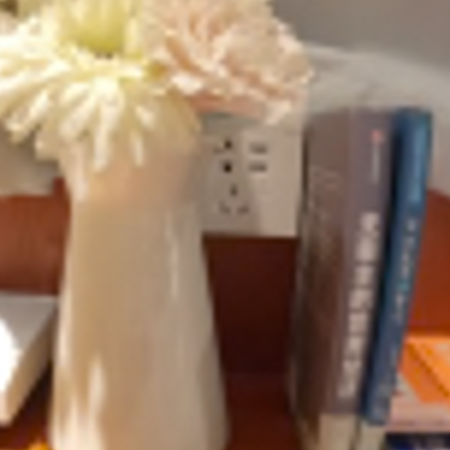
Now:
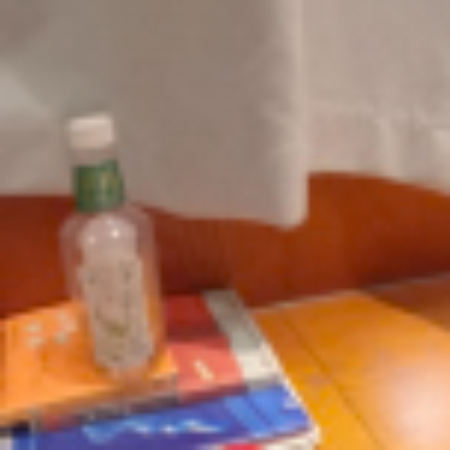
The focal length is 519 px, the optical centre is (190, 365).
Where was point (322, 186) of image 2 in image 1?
out of view
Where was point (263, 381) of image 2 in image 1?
out of view
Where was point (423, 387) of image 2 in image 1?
out of view
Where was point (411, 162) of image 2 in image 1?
out of view
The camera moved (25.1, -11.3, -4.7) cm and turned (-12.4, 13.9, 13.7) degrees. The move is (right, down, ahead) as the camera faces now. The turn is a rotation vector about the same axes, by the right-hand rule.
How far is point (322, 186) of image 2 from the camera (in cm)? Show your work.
Same point in image 1: out of view, so can't triangulate
Depth ≈ 51.9 cm
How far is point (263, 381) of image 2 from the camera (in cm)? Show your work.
Same point in image 1: out of view, so can't triangulate
Depth ≈ 44.2 cm
